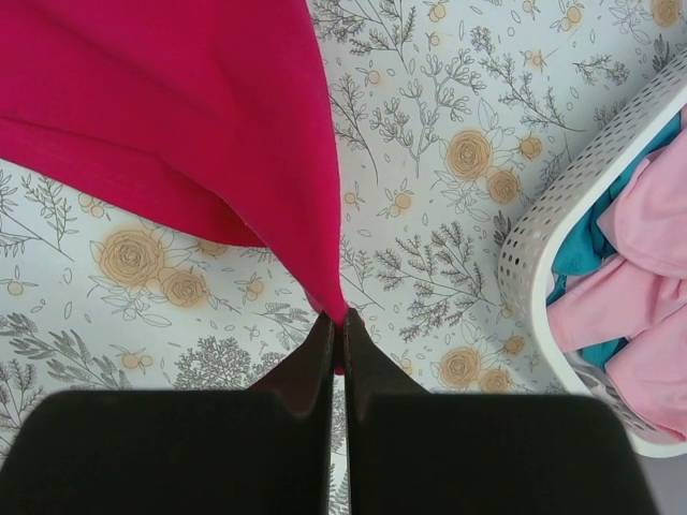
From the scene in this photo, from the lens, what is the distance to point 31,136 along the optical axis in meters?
0.264

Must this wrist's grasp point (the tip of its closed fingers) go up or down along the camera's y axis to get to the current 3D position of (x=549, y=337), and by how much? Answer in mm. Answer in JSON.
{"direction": "down", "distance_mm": 31}

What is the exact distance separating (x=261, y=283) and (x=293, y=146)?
0.118 meters

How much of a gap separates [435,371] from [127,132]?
0.301 m

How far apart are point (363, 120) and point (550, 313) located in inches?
7.94

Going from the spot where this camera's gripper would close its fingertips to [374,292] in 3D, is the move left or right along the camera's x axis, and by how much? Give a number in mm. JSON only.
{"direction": "right", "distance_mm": 26}

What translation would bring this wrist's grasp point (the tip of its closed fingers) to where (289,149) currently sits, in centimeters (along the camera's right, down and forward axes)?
(-3.0, -8.4, 9.5)

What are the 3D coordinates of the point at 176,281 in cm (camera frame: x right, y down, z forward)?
(-12.1, 1.4, 30.5)

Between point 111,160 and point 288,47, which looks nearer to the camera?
point 288,47

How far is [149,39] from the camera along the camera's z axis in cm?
25.5

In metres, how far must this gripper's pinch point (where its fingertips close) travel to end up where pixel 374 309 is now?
0.197

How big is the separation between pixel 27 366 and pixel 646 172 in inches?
17.53

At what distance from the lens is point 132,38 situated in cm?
25.4

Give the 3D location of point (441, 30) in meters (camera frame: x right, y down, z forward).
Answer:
(0.073, -0.173, 0.312)

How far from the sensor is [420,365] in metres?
0.364

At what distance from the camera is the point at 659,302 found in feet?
0.989

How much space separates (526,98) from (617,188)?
10.8 cm

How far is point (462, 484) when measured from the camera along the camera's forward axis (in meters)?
0.029

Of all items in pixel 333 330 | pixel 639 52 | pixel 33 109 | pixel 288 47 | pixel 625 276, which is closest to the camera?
pixel 333 330

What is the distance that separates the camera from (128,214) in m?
0.289

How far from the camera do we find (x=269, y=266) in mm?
318

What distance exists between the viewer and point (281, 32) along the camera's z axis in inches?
9.16

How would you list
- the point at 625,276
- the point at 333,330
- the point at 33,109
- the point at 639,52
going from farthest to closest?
the point at 639,52, the point at 625,276, the point at 33,109, the point at 333,330

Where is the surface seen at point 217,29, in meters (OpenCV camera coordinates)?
(-0.075, -0.138, 0.248)

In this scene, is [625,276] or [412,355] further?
[412,355]

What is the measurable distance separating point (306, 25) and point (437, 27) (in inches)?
4.99

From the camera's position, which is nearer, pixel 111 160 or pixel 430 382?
pixel 111 160
